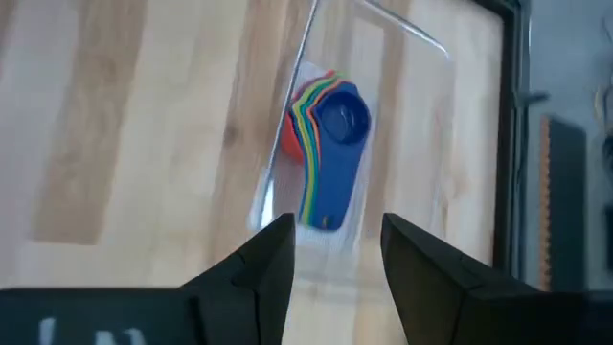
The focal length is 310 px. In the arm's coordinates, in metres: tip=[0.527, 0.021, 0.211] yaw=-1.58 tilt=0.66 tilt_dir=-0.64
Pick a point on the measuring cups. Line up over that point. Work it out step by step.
Measuring cups: pixel (326, 144)
Going straight down, the gripper lands at: (232, 226)
Error right in the picture ≈ 0.059 m
Error up in the picture ≈ 0.069 m
Picture right, in the arm's axes = (cos(yaw), sin(yaw)) = (cos(-1.58), sin(-1.58)) = (-0.009, -1.000)
Picture up, in the arm's axes = (-sin(yaw), cos(yaw)) = (1.000, -0.009)
Move = error right × picture right + error up × picture up = 0.059 × (-0.009, -1.000) + 0.069 × (1.000, -0.009) = (0.068, -0.060) m
Target = tip + move = (0.527, 0.021) + (0.068, -0.060) = (0.595, -0.039) m
Length of the move = √(0.068² + (-0.060)²) = 0.091 m
Lined up before moving (within 0.02 m)? 0.091 ≥ 0.02, so no
